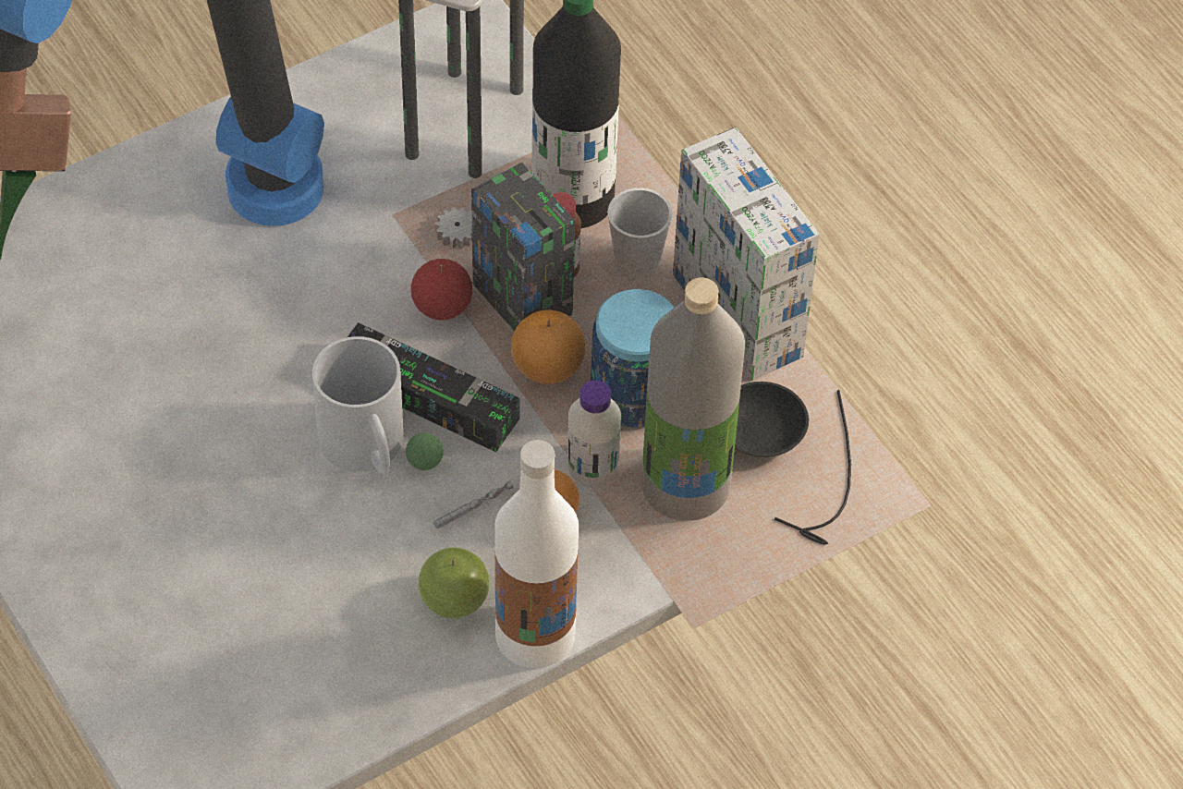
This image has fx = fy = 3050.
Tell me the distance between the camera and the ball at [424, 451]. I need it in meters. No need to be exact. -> 3.0 m.
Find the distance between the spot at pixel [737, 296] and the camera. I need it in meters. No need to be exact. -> 3.0 m.
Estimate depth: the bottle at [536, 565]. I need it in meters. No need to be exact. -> 2.7 m.
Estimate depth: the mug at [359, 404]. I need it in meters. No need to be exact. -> 3.1 m.
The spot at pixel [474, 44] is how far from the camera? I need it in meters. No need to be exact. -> 3.1 m.
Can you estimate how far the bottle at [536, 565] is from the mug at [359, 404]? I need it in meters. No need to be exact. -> 0.4 m.
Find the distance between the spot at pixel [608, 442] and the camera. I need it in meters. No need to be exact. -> 3.0 m.
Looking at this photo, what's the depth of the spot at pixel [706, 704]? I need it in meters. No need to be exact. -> 3.6 m.
